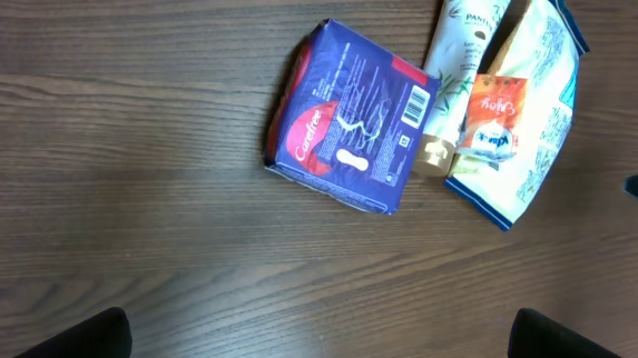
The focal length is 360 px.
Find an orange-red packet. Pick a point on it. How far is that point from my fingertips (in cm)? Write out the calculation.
Where the fingertips would meet: at (309, 328), depth ≈ 9.5 cm
Orange-red packet: at (491, 140), depth ≈ 32.0 cm
Ahead = object depth - fingertip depth = 32.0 - 9.5 = 22.5 cm
Right of the fingertips ≈ 15.9 cm
Down from the fingertips ≈ -8.7 cm
Total distance = √(ahead² + right² + down²) = √(22.5² + 15.9² + (-8.7)²) = 28.9 cm
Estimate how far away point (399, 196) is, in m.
0.316
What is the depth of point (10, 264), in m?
0.279
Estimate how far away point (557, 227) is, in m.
0.452
